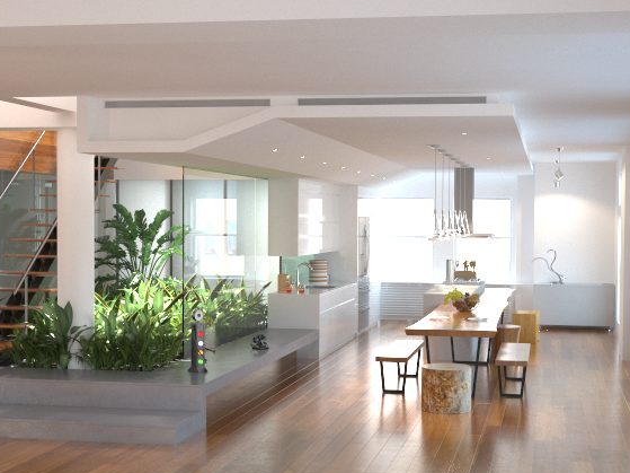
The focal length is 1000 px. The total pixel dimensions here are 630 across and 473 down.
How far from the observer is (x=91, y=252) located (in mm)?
9441

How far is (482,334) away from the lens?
31.0 ft

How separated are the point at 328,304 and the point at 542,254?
4.91 meters

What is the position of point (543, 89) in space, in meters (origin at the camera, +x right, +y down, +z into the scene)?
(1.66, -1.06, 7.17)

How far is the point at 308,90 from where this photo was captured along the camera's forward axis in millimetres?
7465

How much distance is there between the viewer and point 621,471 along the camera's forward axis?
6871 millimetres

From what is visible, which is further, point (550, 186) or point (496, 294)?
point (550, 186)

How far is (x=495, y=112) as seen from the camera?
7.29m

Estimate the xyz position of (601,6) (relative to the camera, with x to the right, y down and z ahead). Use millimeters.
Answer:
(1189, -956, 4096)

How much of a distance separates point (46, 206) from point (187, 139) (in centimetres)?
498

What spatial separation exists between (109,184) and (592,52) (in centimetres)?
935

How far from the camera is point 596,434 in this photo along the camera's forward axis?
26.5 feet

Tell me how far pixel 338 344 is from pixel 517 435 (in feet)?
19.4

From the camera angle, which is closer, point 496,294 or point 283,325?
point 283,325

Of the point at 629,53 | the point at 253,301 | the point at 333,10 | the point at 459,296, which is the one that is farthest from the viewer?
the point at 253,301

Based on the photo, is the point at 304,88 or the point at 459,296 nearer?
the point at 304,88

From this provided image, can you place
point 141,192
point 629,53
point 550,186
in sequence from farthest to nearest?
1. point 550,186
2. point 141,192
3. point 629,53

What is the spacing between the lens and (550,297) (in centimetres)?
1594

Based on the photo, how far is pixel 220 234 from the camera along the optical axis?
10961mm

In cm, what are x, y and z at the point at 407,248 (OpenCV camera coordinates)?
(163, 22, 1755)

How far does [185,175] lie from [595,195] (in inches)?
338

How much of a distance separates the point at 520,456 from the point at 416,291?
10.1 metres

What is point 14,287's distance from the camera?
11570 mm
